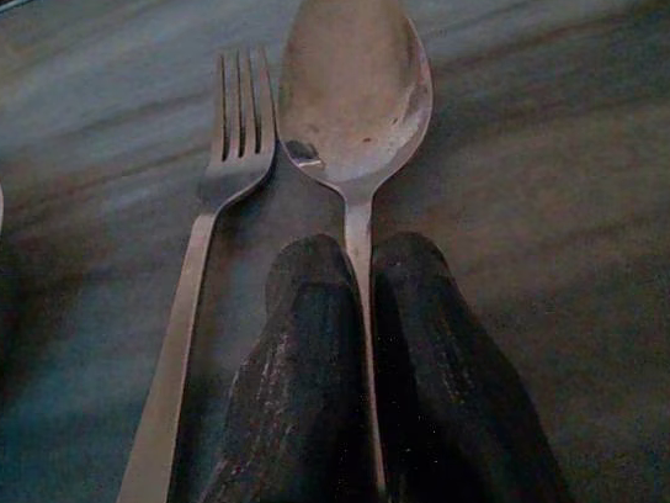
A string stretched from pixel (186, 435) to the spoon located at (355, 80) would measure 9.3 centimetres.
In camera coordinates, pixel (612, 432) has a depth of 8.0 centimetres.
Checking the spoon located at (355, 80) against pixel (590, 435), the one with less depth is pixel (590, 435).
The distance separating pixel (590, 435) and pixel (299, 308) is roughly 5.0 centimetres.
